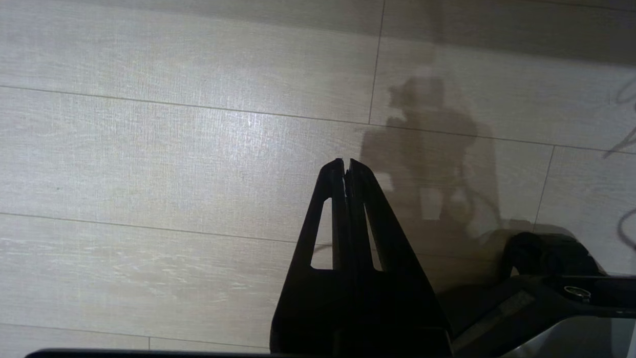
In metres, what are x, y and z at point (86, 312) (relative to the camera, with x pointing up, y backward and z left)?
(-0.225, -0.551, 0.391)

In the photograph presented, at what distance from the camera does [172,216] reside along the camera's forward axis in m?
0.519

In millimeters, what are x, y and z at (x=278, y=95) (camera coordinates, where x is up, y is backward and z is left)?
(122, -486, 57)

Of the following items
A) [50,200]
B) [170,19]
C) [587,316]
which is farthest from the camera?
[50,200]

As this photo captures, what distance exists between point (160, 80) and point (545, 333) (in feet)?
1.793

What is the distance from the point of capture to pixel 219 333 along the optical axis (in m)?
0.558

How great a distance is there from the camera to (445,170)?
1.674 ft

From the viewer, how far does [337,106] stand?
0.491m

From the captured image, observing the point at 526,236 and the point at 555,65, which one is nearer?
the point at 555,65

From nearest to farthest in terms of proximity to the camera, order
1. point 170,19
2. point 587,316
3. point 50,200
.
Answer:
point 587,316 < point 170,19 < point 50,200

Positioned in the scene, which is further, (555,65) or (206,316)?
(206,316)

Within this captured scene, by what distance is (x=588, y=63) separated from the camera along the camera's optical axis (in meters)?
0.481

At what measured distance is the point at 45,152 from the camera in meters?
0.500

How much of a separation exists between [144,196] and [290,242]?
0.777ft

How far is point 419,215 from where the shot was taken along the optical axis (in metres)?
0.523

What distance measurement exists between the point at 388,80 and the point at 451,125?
11.5 cm

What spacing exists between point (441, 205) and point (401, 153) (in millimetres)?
105

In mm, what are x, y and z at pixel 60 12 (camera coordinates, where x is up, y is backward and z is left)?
(233, -462, 359)

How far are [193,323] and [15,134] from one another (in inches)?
15.77

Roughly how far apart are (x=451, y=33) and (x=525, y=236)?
33.0cm

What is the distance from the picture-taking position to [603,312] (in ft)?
0.956

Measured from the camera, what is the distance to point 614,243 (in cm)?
53.3

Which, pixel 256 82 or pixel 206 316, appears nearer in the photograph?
pixel 256 82
